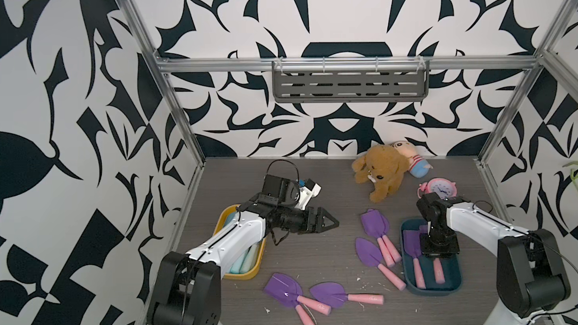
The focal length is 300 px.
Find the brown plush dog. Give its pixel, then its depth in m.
(384, 167), 0.970 m
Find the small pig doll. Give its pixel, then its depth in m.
(419, 167), 1.119 m
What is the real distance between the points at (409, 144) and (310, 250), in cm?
56.7
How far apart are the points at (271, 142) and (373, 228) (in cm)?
53.6
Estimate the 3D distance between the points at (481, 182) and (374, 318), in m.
0.69
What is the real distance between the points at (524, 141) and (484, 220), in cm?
61.5
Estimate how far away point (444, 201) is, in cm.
71.3
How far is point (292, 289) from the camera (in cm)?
88.6
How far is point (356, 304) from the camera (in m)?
0.87
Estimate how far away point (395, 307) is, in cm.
86.2
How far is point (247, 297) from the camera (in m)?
0.87
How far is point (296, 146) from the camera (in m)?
1.23
